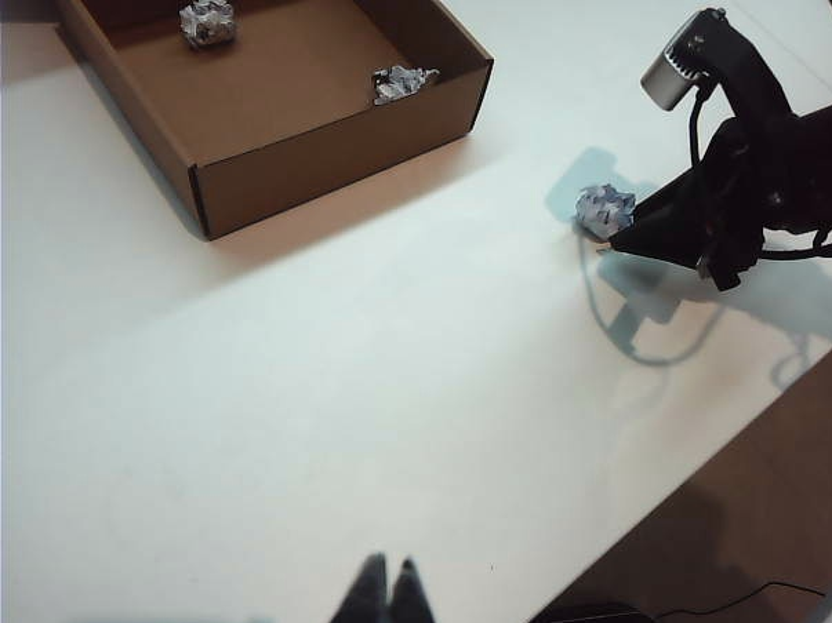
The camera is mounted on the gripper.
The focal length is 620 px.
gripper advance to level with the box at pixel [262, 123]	37.6 cm
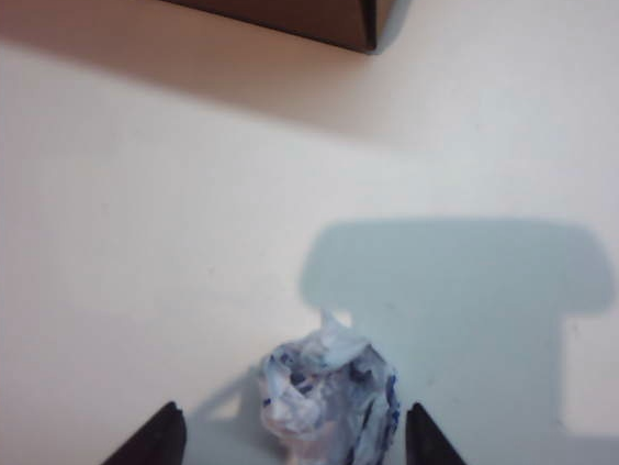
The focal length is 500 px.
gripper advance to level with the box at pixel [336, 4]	9.0 cm
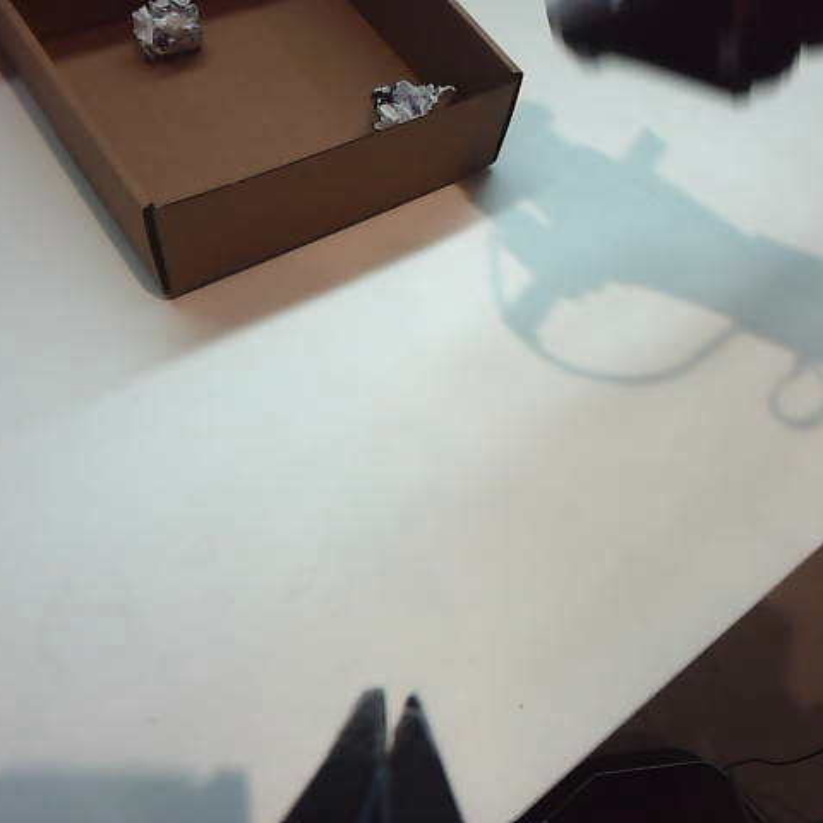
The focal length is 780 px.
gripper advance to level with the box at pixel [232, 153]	37.5 cm
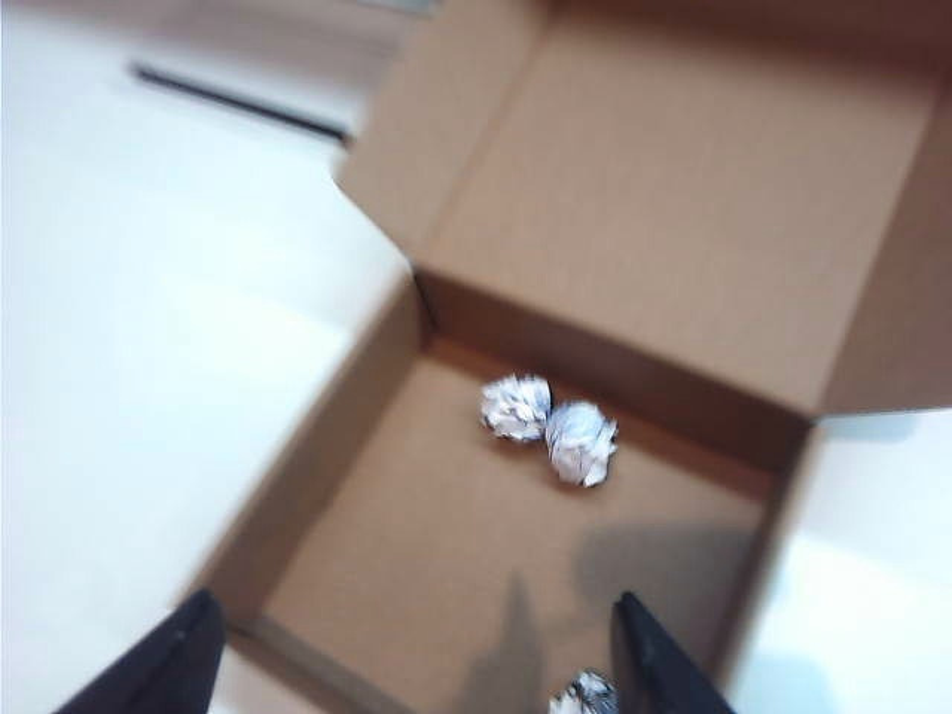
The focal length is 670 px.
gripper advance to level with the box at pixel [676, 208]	24.8 cm
